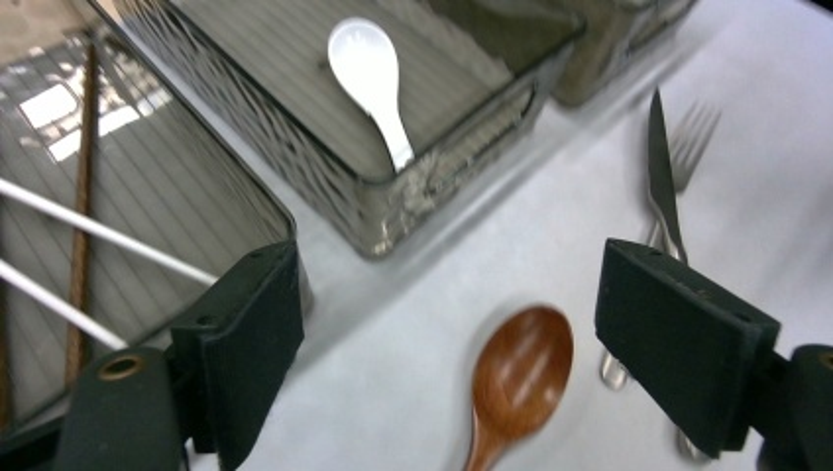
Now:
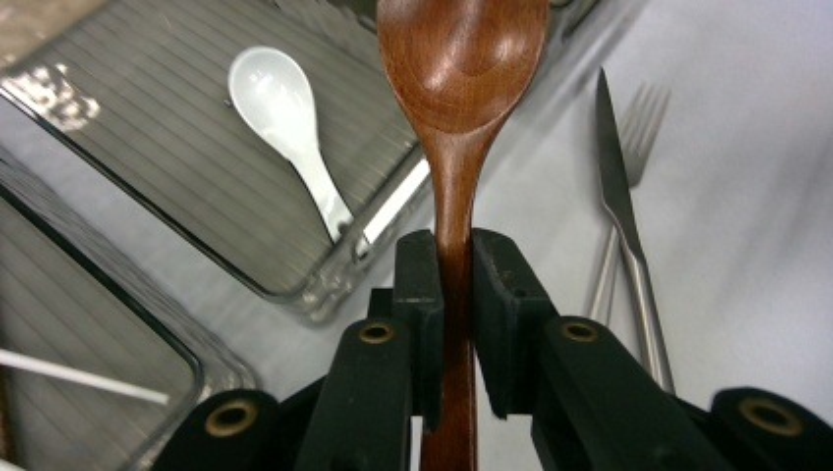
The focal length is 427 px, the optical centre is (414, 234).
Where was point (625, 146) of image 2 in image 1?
[674, 157]
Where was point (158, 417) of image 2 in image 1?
hidden
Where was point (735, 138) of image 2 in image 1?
[777, 168]
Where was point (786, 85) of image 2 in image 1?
[829, 132]
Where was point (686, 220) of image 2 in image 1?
[726, 230]
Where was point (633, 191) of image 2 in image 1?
[678, 197]
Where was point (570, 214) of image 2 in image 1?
[616, 206]
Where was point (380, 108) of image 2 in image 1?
[453, 91]
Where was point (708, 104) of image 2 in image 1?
[752, 136]
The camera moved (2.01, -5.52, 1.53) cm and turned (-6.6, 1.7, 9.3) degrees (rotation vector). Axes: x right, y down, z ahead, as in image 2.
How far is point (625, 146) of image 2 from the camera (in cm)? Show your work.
Same point in image 1: (674, 157)
Lens distortion: small
Corrected for the turn = (674, 157) rotated by (6.6, -1.7, -9.3) degrees = (645, 66)
Shift in y = 66 - 146 = -80 px
Pixels from centre = 66 - 234 = -168 px
Depth = (focal length · move down - pixels from centre · move ahead) / shift = (427 · (-5.52) - (-168) · 1.53) / (-80) = (-2357.04 - (-257.04)) / (-80) = -2100 / (-80) = 26.2 cm
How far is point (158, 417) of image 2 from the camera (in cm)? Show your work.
Same point in image 1: hidden, so can't triangulate
Depth by eye ≈ 19.4 cm
